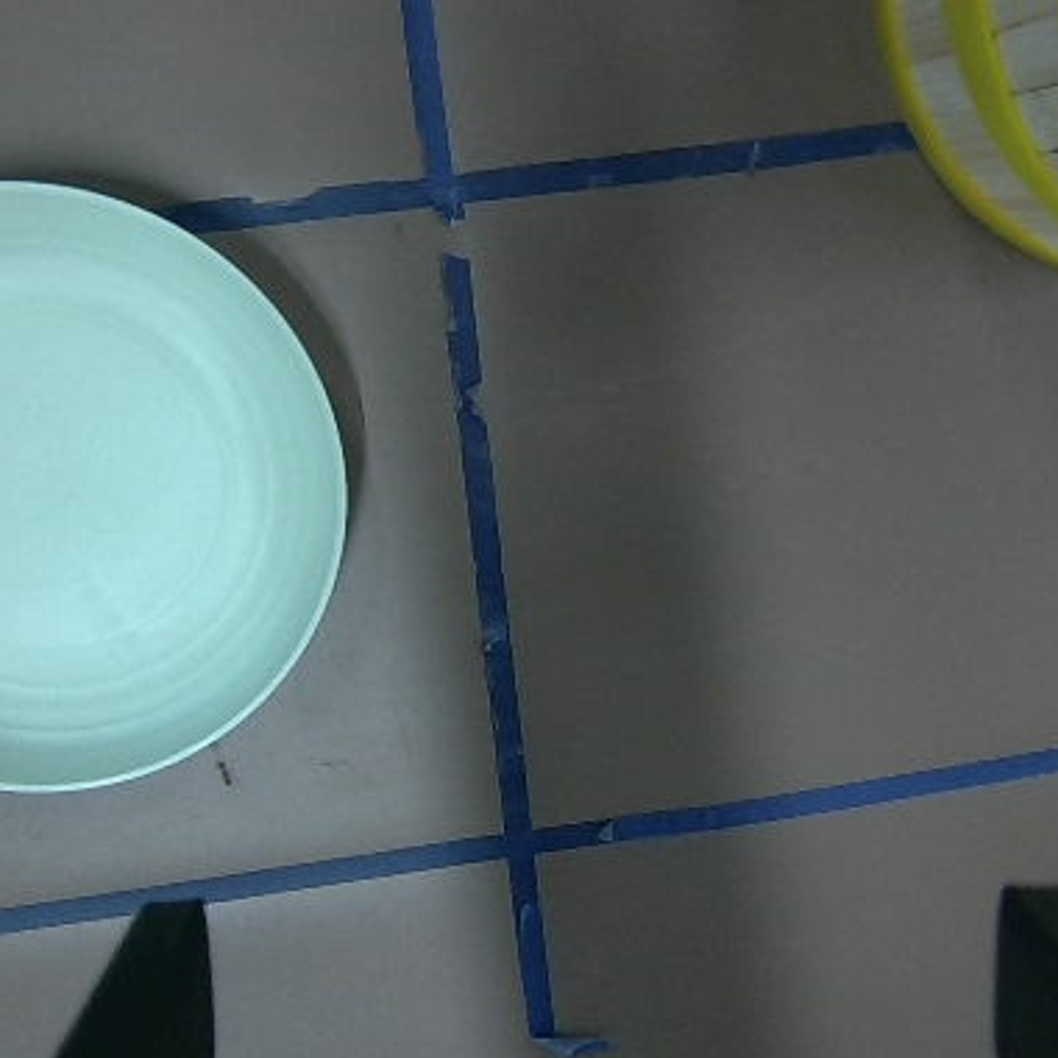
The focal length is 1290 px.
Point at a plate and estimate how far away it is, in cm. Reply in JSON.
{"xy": [26, 463], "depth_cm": 43.6}
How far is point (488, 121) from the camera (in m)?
0.432
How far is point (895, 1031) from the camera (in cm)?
51.8
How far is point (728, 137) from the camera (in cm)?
44.1
